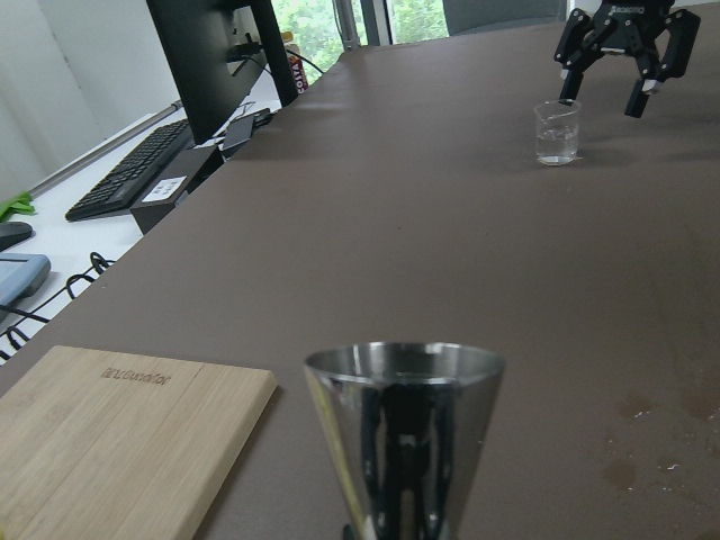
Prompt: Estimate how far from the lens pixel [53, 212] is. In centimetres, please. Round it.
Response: 109

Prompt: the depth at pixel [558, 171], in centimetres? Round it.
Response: 59

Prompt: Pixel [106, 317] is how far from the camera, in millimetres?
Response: 547

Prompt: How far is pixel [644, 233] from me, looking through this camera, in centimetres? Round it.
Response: 47

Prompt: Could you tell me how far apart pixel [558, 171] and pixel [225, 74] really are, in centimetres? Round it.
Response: 62

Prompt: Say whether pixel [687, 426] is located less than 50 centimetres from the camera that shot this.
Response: yes

